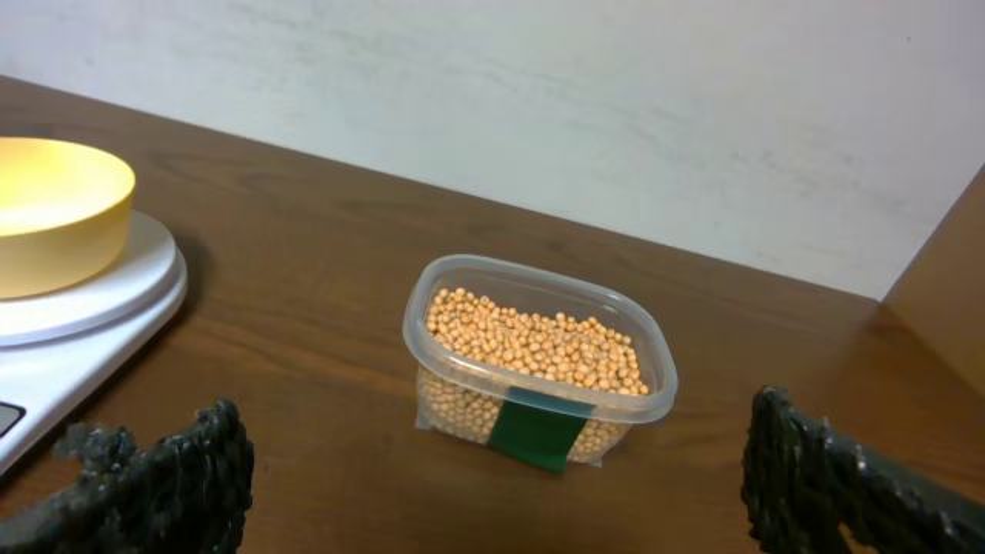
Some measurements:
To tow the white scale at pixel (73, 330) toward the nearer side edge of the picture, do you pull it left? Return JSON. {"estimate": "yes"}
Splitting the image down the middle and listing items per half, on which half's list, left or right, does the pale-yellow bowl at pixel (66, 182) not appear? Return JSON. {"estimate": "right"}
After a quarter turn to the right, which edge would the white scale at pixel (73, 330) be closer to, the bottom or top? Return JSON. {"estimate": "top"}
